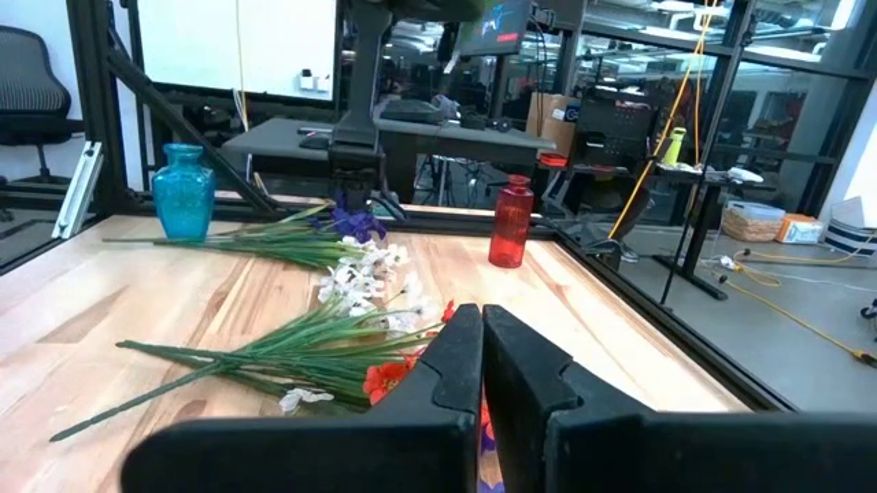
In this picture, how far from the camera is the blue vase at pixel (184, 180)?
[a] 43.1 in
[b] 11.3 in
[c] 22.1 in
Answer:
c
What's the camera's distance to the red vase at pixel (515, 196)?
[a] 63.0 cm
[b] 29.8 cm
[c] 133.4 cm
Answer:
a
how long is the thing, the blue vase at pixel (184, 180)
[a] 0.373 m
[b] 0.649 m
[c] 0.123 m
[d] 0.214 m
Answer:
c
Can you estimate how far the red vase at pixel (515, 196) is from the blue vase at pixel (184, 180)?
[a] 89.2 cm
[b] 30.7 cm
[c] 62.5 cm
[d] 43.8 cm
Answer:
d
